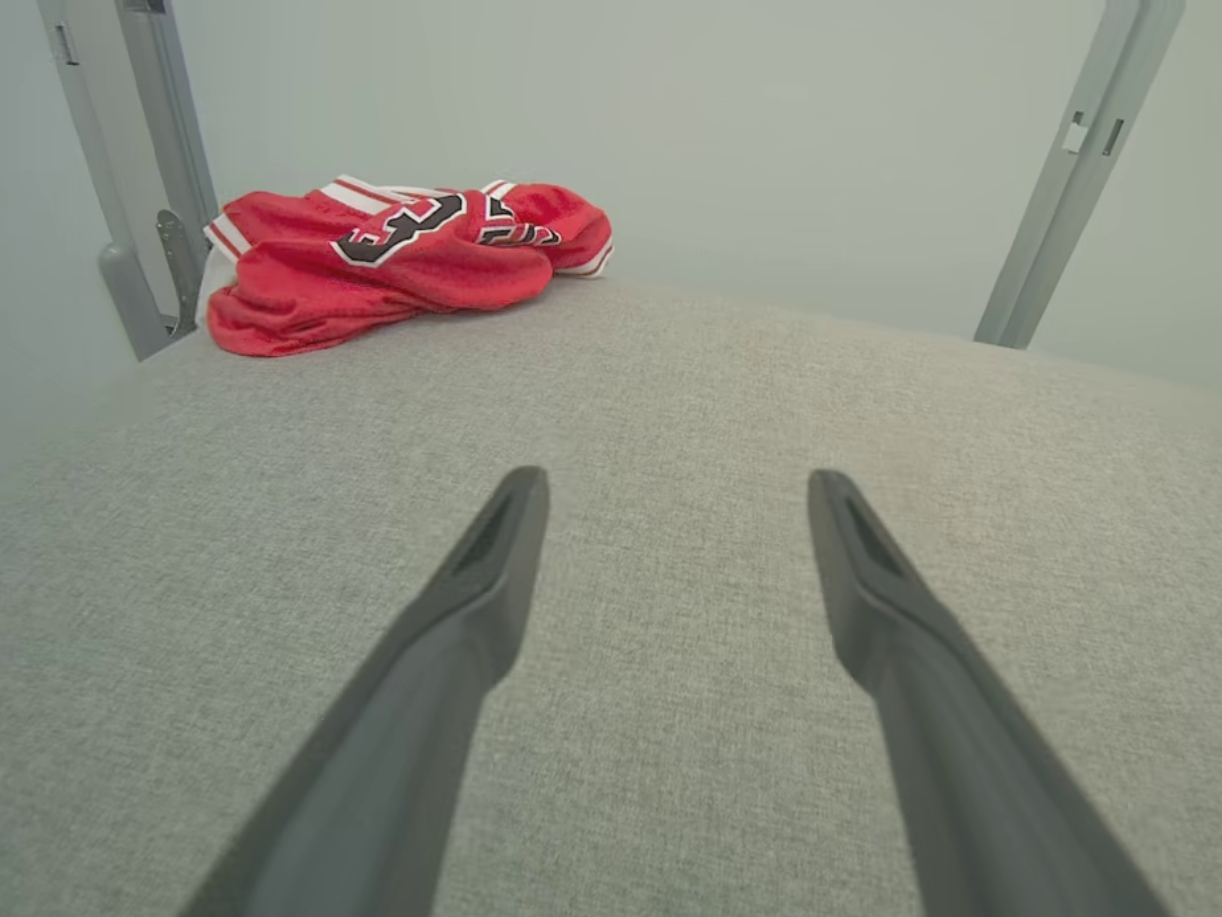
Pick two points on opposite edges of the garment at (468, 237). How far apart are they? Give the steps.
Physical size: about 23.8 cm
Edge pixels: (235, 279), (602, 213)
Size in the image = sqrt((602 - 235)^2 + (279 - 213)^2) = 373 px
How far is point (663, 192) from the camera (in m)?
0.730
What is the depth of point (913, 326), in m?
0.774
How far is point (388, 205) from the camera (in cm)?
40.0
